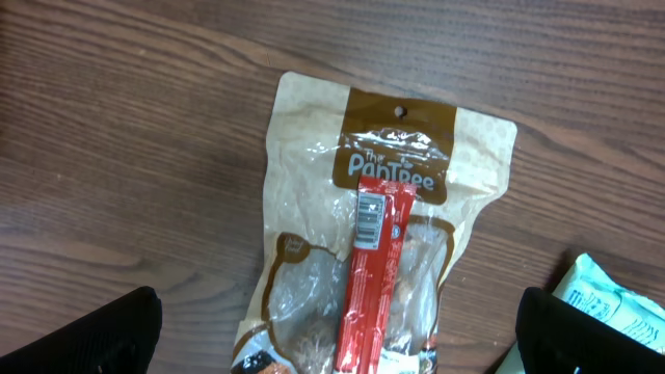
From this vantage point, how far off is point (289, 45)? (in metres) 0.209 m, roughly.
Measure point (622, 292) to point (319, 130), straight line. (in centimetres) That's roughly 22.2 cm.
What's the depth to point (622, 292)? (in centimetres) About 21.7 cm.
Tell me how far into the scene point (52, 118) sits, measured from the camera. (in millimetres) The depth is 219 mm.
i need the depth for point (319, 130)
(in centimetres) 20.1 cm from the camera.
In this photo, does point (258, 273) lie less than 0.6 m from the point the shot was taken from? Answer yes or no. yes
